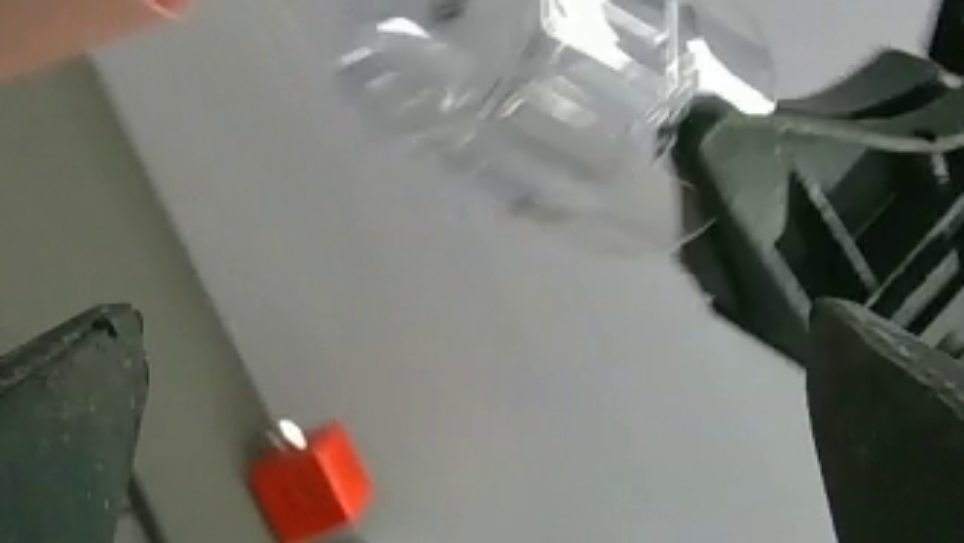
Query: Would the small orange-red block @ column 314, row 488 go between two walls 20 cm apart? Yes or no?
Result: Yes.
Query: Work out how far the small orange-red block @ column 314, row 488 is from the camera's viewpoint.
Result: Around 0.79 m.
